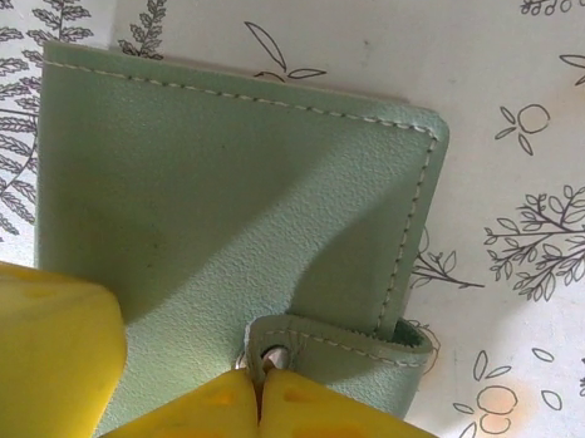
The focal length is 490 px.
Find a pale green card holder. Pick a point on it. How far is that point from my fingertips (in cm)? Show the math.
Where the fingertips would meet: pixel (258, 398), depth ≈ 9.3 cm
Pale green card holder: pixel (246, 211), depth ≈ 9.2 cm
Ahead = object depth - fingertip depth = 9.2 - 9.3 = -0.1 cm
Right of the fingertips ≈ -0.2 cm
Down from the fingertips ≈ -3.6 cm
Straight-line distance = sqrt(ahead^2 + right^2 + down^2) = sqrt((-0.1)^2 + (-0.2)^2 + (-3.6)^2) = 3.6 cm
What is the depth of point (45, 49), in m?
0.094
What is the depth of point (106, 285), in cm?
9.9
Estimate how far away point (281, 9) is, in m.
0.094
